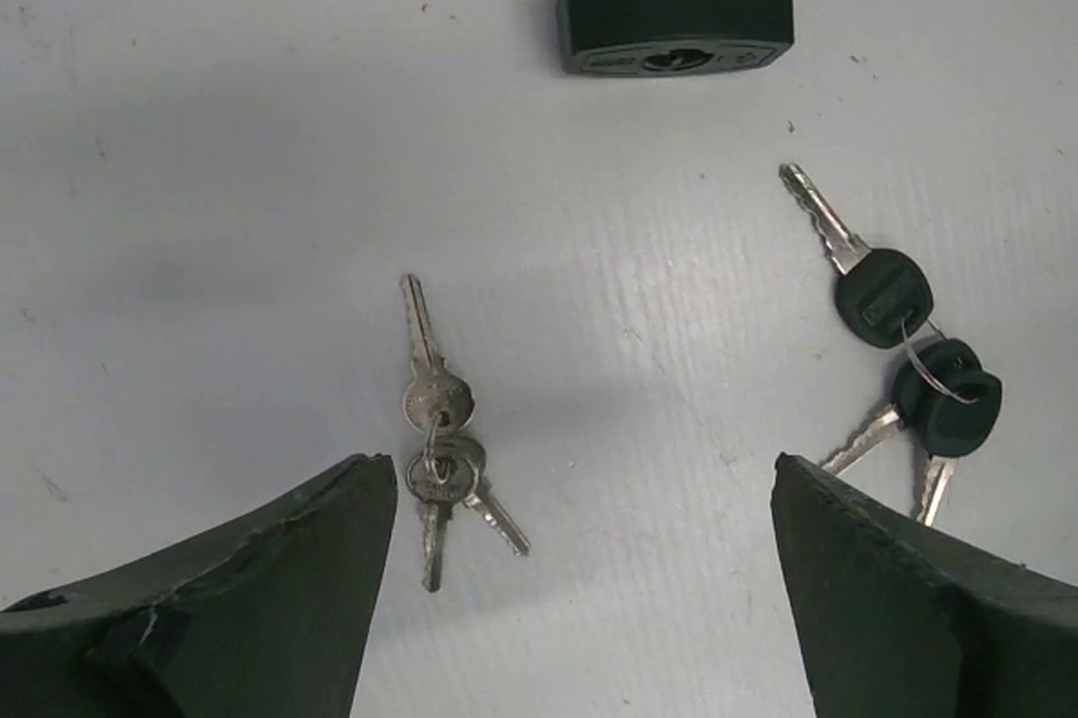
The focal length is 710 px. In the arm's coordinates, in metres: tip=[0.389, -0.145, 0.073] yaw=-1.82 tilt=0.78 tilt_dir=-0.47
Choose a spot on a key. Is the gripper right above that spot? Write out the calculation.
Key: pixel (883, 298)
Spot straight below the gripper: (544, 423)
Offset right in the picture ≈ 0.100 m
Offset up in the picture ≈ 0.035 m
Picture right, in the arm's axes = (cos(yaw), sin(yaw)) = (cos(-1.82), sin(-1.82)) = (-0.247, -0.969)
Picture up, in the arm's axes = (-sin(yaw), cos(yaw)) = (0.969, -0.247)
Move = offset right × picture right + offset up × picture up = 0.100 × (-0.247, -0.969) + 0.035 × (0.969, -0.247) = (0.009, -0.106) m
Target = tip + move = (0.389, -0.145) + (0.009, -0.106) = (0.398, -0.251) m
Length of the move = √(0.009² + (-0.106)²) = 0.106 m
Lined up (within 0.02 m)? 0.106 ≥ 0.02, so no
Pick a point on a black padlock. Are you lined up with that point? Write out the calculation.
Black padlock: pixel (649, 8)
Spot straight below the gripper: (544, 423)
Offset right in the picture ≈ 0.021 m
Offset up in the picture ≈ 0.101 m
Picture right, in the arm's axes = (cos(yaw), sin(yaw)) = (cos(-1.82), sin(-1.82)) = (-0.247, -0.969)
Picture up, in the arm's axes = (-sin(yaw), cos(yaw)) = (0.969, -0.247)
Move = offset right × picture right + offset up × picture up = 0.021 × (-0.247, -0.969) + 0.101 × (0.969, -0.247) = (0.093, -0.045) m
Target = tip + move = (0.389, -0.145) + (0.093, -0.045) = (0.482, -0.190) m
Length of the move = √(0.093² + (-0.045)²) = 0.103 m
Lined up (within 0.02 m)? 0.103 ≥ 0.02, so no
